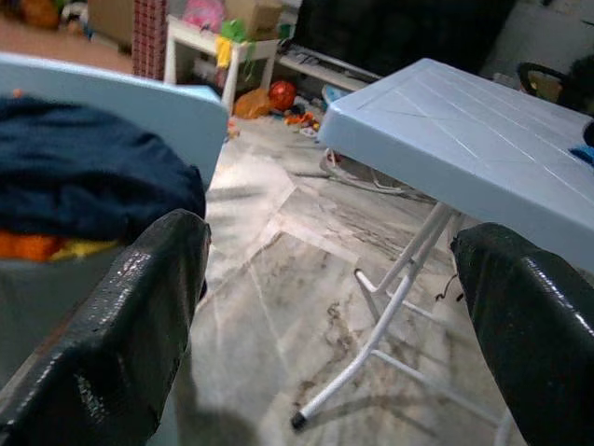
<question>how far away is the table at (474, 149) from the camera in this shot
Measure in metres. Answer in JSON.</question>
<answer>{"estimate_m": 0.438}</answer>
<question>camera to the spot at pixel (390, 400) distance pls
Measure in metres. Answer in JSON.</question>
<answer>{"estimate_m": 0.952}</answer>
